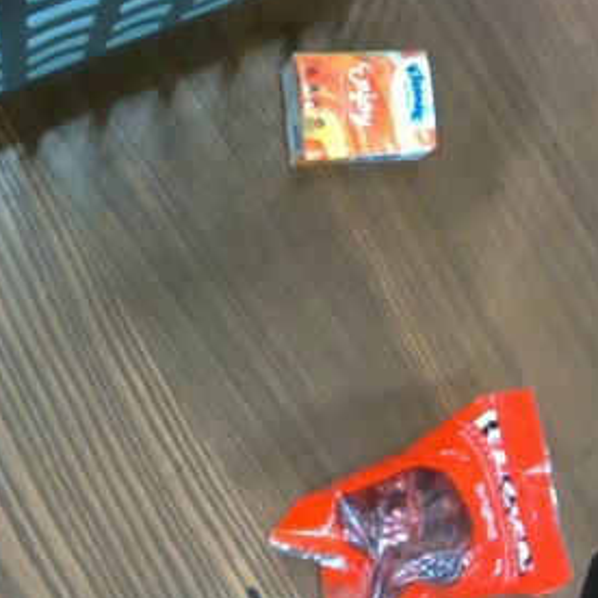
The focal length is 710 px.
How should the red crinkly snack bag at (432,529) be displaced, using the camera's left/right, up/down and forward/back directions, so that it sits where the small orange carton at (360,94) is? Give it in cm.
3.4 cm left, 21.6 cm up, 0.7 cm forward.
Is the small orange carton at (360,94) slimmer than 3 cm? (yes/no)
No.
